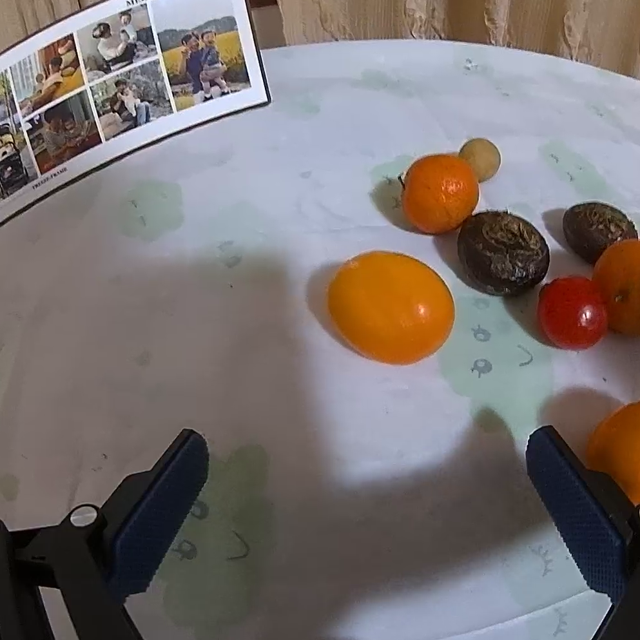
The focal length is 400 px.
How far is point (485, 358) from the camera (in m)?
0.153
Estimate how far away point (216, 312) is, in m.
0.170
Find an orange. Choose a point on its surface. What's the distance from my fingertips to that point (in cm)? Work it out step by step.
Where the fingertips would meet: pixel (365, 423), depth ~ 13.1 cm
Orange: pixel (389, 304), depth ~ 13.3 cm
Forward = object depth - fingertip depth = 13.3 - 13.1 = 0.2 cm
Right of the fingertips ~ 0.8 cm
Down from the fingertips ~ -4.0 cm
Straight-line distance = sqrt(forward**2 + right**2 + down**2) = sqrt(0.2**2 + 0.8**2 + (-4.0)**2) = 4.1 cm
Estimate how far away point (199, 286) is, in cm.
18.0
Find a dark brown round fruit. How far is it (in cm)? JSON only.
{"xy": [504, 254], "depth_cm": 16.2}
